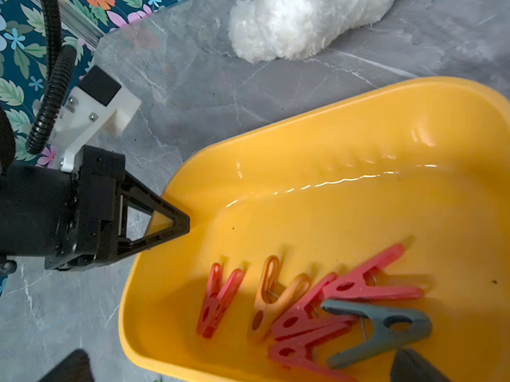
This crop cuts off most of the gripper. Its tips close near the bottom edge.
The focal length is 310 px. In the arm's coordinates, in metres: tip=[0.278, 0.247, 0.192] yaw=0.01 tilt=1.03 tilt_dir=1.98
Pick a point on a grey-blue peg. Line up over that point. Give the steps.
Grey-blue peg: at (380, 327)
Going straight down, the gripper lands at: (354, 360)
Gap right in the image ≈ 0.021 m
Gap up in the image ≈ 0.019 m
Image right, in the arm's axes = (cos(yaw), sin(yaw)) = (cos(0.01), sin(0.01)) = (1.000, 0.010)
Image up, in the arm's axes = (-sin(yaw), cos(yaw)) = (-0.010, 1.000)
Move = gap right × image right + gap up × image up = 0.021 × (1.000, 0.010) + 0.019 × (-0.010, 1.000) = (0.021, 0.019) m
Target = tip + move = (0.278, 0.247) + (0.021, 0.019) = (0.299, 0.266) m
Distance to move = √(0.021² + 0.019²) = 0.028 m
Already lined up (within 0.02 m)? 0.028 ≥ 0.02, so no
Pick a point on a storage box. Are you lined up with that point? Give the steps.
Storage box: at (375, 218)
Going straight down, the gripper lands at: (354, 360)
Gap right in the image ≈ 0.029 m
Gap up in the image ≈ 0.094 m
Image right, in the arm's axes = (cos(yaw), sin(yaw)) = (cos(0.01), sin(0.01)) = (1.000, 0.010)
Image up, in the arm's axes = (-sin(yaw), cos(yaw)) = (-0.010, 1.000)
Move = gap right × image right + gap up × image up = 0.029 × (1.000, 0.010) + 0.094 × (-0.010, 1.000) = (0.028, 0.094) m
Target = tip + move = (0.278, 0.247) + (0.028, 0.094) = (0.306, 0.341) m
Distance to move = √(0.028² + 0.094²) = 0.098 m
Lined up (within 0.02 m)? 0.098 ≥ 0.02, so no
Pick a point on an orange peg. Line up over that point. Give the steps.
Orange peg: at (271, 298)
Going straight down, the gripper lands at: (354, 360)
Gap right in the image ≈ -0.064 m
Gap up in the image ≈ 0.044 m
Image right, in the arm's axes = (cos(yaw), sin(yaw)) = (cos(0.01), sin(0.01)) = (1.000, 0.010)
Image up, in the arm's axes = (-sin(yaw), cos(yaw)) = (-0.010, 1.000)
Move = gap right × image right + gap up × image up = -0.064 × (1.000, 0.010) + 0.044 × (-0.010, 1.000) = (-0.064, 0.043) m
Target = tip + move = (0.278, 0.247) + (-0.064, 0.043) = (0.214, 0.290) m
Distance to move = √((-0.064)² + 0.043²) = 0.077 m
Already lined up (within 0.02 m)? 0.077 ≥ 0.02, so no
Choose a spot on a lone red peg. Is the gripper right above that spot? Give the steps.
Lone red peg: at (216, 303)
Going straight down, the gripper lands at: (354, 360)
Gap right in the image ≈ -0.115 m
Gap up in the image ≈ 0.040 m
Image right, in the arm's axes = (cos(yaw), sin(yaw)) = (cos(0.01), sin(0.01)) = (1.000, 0.010)
Image up, in the arm's axes = (-sin(yaw), cos(yaw)) = (-0.010, 1.000)
Move = gap right × image right + gap up × image up = -0.115 × (1.000, 0.010) + 0.040 × (-0.010, 1.000) = (-0.115, 0.039) m
Target = tip + move = (0.278, 0.247) + (-0.115, 0.039) = (0.163, 0.286) m
Distance to move = √((-0.115)² + 0.039²) = 0.121 m
Lined up (within 0.02 m)? 0.121 ≥ 0.02, so no
